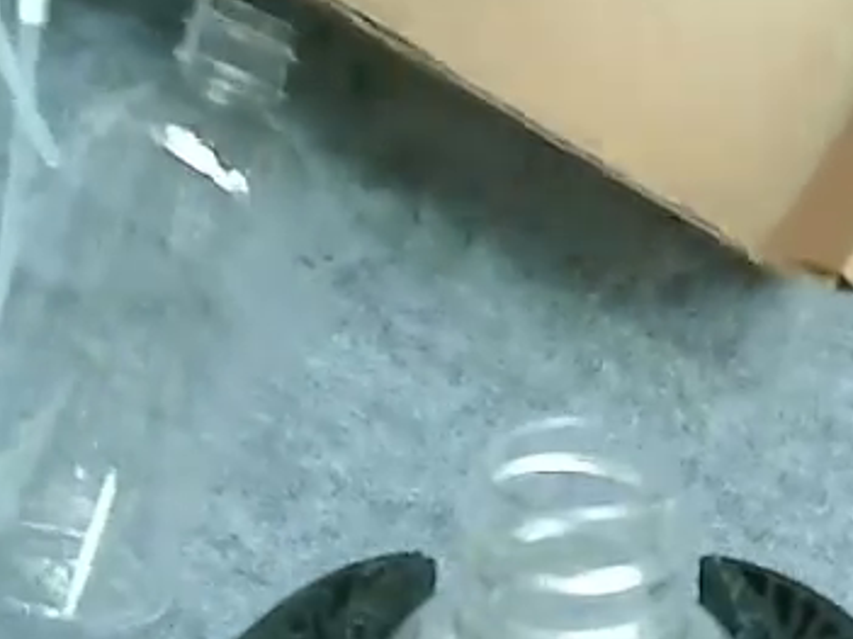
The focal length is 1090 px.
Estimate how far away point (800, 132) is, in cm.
22.7
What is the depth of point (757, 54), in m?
0.224
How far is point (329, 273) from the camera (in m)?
0.223
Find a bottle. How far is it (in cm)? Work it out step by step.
Location: (81, 479)
Endpoints: (12, 272), (235, 334)
Apparent size = √((235 − 12)² + (334 − 272)²) = 231 px
Actual size ≈ 4.4 cm
Depth = focal length × actual size / apparent size = 1090 × 4.4 / 231 = 20.8 cm
